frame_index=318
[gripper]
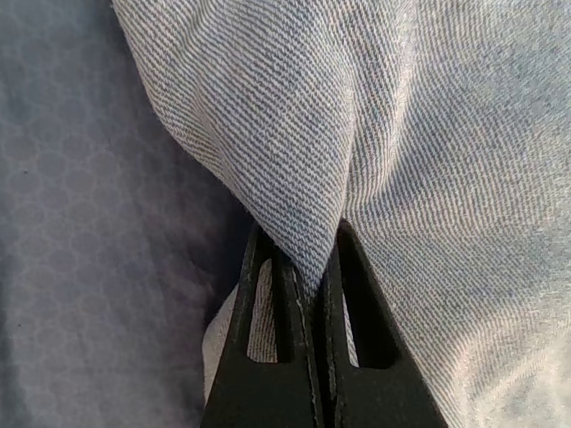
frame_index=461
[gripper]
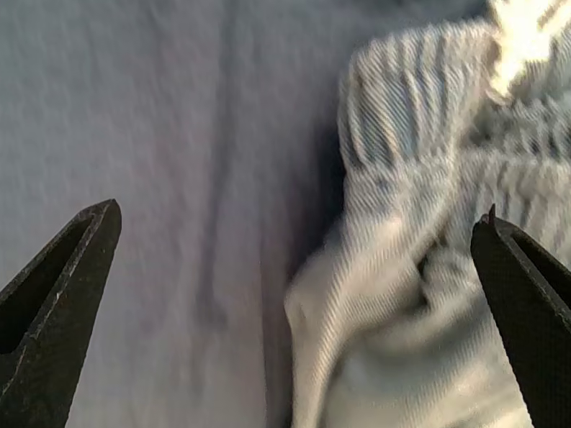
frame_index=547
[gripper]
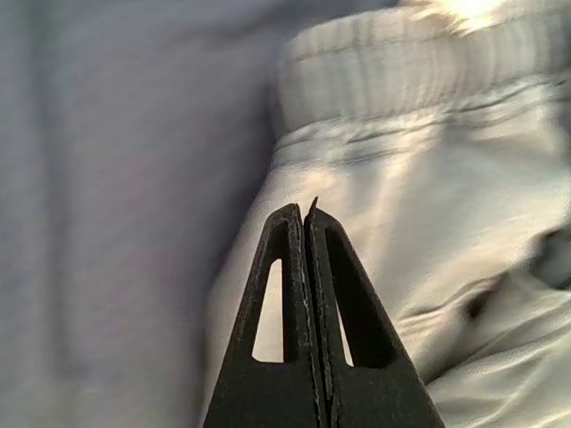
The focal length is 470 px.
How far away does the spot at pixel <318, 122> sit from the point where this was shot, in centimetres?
The depth is 17.0 cm.
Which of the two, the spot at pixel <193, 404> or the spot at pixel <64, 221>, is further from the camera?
The spot at pixel <193, 404> is further.
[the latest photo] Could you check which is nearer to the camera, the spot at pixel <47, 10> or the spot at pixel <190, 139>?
The spot at pixel <47, 10> sits closer.
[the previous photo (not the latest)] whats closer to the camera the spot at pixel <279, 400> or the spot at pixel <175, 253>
That's the spot at pixel <175, 253>.
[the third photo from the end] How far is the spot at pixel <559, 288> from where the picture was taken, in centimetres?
The depth is 16.8 cm.
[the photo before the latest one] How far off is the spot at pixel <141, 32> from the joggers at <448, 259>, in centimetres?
Close to 12.3 cm.
